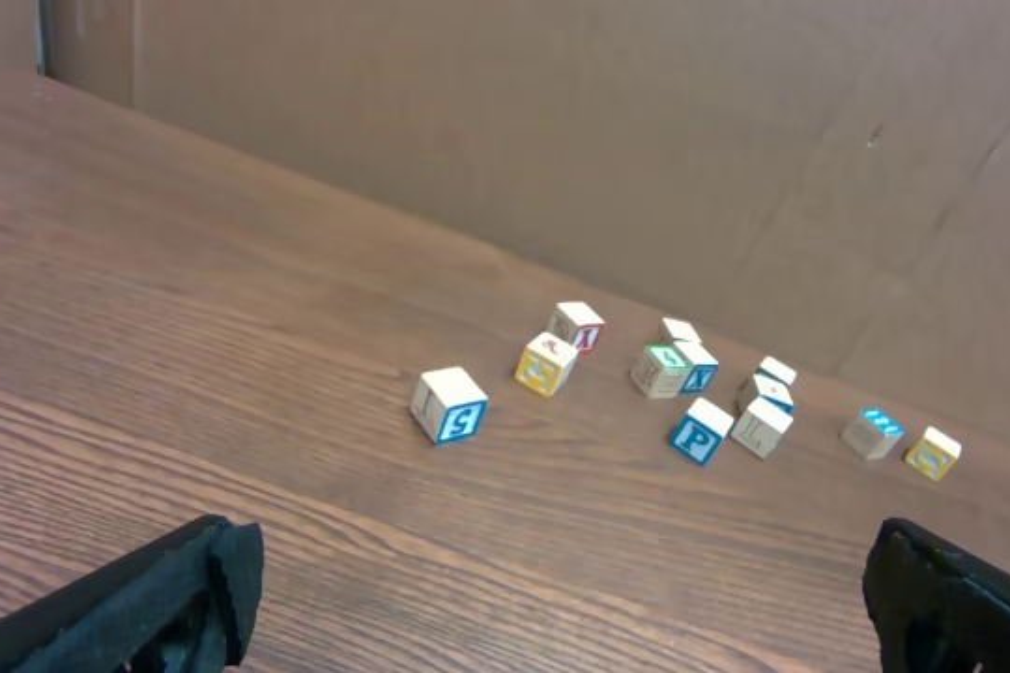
Input: In a left-right mirrored copy of the photo, which side of the whitish cube at (872, 432) is the pale wooden cube at (449, 404) on, left or right? Return JSON.
Output: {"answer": "right"}
Input: After a quarter turn clockwise, is the whitish cube at (872, 432) above or below the pale wooden cube at (449, 404)? Return JSON.
Output: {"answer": "below"}
Input: Suppose a person claims the pale wooden cube at (449, 404) is farther from the lens than the whitish cube at (872, 432). Is that person wrong or right? Return JSON.
Output: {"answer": "wrong"}
